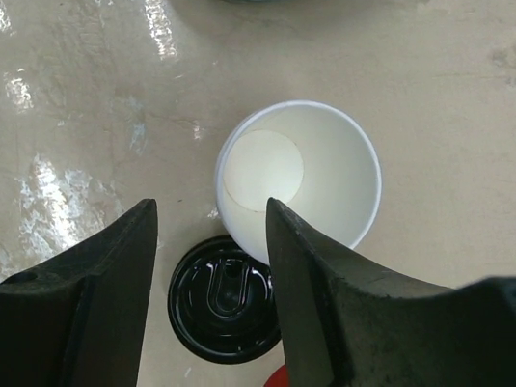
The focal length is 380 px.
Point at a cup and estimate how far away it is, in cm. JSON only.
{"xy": [298, 152], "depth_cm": 30.3}
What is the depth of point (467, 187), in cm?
32.0
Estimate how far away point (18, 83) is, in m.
0.277
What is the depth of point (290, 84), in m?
0.298
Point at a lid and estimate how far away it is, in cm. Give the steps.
Pixel: (223, 317)
Edge pixels: (211, 240), (230, 362)
Span in pixels = √((230 - 211)² + (362 - 240)²) = 123 px
Real span ≈ 8.8 cm
Depth = focal length · real span / span in pixels = 380 · 8.8 / 123 = 27.2 cm
